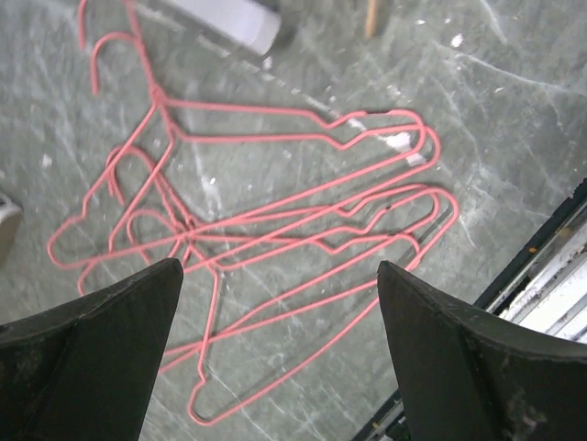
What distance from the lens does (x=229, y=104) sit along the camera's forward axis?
1.009ft

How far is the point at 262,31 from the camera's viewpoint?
10.24 inches

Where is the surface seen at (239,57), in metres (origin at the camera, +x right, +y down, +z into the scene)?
(-0.043, -0.135, 0.293)

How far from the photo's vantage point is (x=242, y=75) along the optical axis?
297 millimetres

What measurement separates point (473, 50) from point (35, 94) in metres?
0.39

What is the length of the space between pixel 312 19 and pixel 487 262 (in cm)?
24.2

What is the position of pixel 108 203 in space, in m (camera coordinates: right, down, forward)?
(-0.191, -0.020, 0.371)

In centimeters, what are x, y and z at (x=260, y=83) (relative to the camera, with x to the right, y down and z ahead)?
(-2.7, -11.5, 29.6)

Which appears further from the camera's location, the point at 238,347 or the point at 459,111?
the point at 238,347

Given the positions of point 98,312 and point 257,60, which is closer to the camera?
point 98,312

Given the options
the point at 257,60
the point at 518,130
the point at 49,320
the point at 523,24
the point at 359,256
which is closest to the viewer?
the point at 49,320

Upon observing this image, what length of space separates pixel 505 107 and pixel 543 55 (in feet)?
0.13

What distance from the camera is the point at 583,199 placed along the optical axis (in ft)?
0.89

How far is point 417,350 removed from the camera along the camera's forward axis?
0.11m

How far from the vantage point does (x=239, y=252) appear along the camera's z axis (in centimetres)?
35.3

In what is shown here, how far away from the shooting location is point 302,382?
0.39 meters

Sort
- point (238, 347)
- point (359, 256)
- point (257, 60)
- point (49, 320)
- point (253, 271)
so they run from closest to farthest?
point (49, 320) < point (257, 60) < point (359, 256) < point (253, 271) < point (238, 347)

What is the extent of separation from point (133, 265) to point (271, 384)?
0.20 m

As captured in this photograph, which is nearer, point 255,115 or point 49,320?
point 49,320

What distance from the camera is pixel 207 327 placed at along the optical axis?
0.38m

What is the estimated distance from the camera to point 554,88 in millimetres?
250

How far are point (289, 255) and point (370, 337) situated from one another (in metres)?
0.11

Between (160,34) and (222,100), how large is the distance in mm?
75
